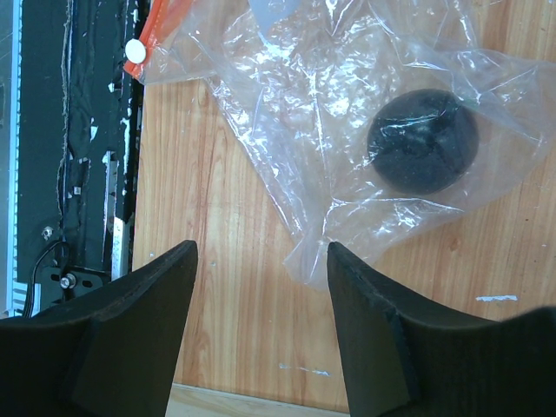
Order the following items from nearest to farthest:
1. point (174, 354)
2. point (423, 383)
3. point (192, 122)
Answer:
point (423, 383) < point (174, 354) < point (192, 122)

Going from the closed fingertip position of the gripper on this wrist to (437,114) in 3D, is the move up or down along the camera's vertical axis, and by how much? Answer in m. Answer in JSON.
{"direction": "up", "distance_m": 0.070}

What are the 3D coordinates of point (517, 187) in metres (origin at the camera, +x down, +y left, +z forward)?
(-0.013, -0.168, 0.232)

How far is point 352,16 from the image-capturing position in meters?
0.248

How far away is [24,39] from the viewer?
1.015ft

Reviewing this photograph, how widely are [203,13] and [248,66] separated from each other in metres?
0.059

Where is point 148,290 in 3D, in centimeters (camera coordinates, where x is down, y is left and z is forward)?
(2.3, 3.5, 9.4)

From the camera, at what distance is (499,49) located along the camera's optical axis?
0.228 m

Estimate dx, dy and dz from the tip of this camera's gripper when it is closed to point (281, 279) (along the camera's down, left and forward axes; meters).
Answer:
(0.040, -0.011, 0.125)

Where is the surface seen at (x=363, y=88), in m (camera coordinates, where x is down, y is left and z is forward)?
(-0.087, -0.065, 0.249)

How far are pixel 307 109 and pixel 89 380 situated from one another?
0.754 feet

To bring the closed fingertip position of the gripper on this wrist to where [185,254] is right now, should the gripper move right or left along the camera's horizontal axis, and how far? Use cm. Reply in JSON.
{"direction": "left", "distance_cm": 2.8}

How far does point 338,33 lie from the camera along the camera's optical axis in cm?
25.1

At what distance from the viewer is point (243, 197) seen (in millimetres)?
276

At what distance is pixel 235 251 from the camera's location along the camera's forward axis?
0.923 feet

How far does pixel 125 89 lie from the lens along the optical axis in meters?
0.295

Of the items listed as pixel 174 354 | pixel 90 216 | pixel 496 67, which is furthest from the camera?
pixel 90 216

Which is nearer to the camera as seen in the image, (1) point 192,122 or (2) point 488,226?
(2) point 488,226

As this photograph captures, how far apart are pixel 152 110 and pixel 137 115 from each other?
0.052 ft

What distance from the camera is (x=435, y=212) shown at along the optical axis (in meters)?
0.231

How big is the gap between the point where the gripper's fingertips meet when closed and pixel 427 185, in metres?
0.114

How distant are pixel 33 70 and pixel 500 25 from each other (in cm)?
38.6

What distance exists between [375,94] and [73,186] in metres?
0.276

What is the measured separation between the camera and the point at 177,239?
0.960ft

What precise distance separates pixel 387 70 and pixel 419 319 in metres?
0.221

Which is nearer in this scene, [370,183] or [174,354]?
[174,354]

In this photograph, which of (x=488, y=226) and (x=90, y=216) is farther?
(x=90, y=216)
